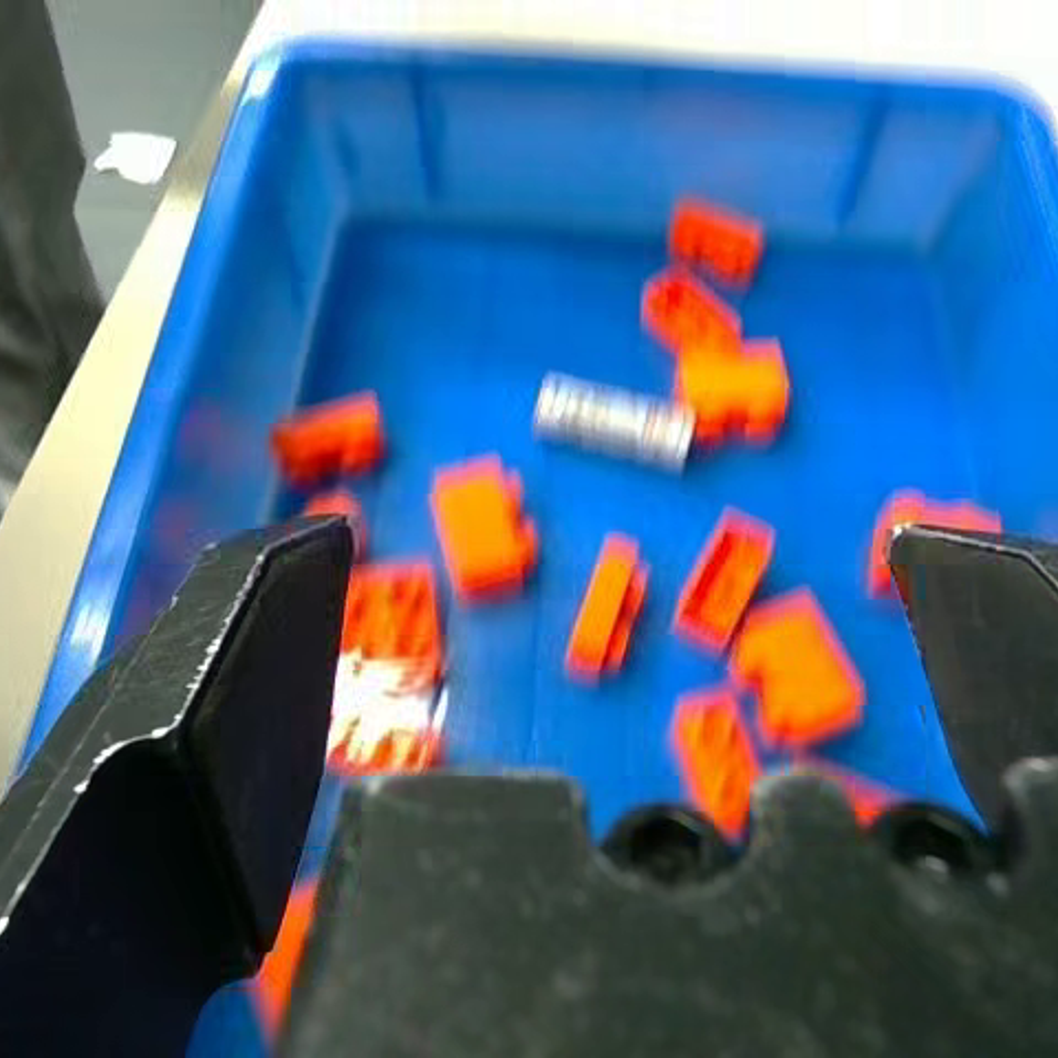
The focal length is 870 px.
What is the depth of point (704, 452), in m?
0.254
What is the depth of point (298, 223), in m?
0.260
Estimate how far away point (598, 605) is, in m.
0.220
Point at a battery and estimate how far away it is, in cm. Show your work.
Location: (596, 417)
Edge pixels: (536, 401), (690, 440)
Apparent size = √((690 - 536)² + (440 - 401)²) = 159 px
Real size ≈ 4.5 cm
Depth = focal length · real size / apparent size = 870 · 4.5 / 159 = 24.6 cm
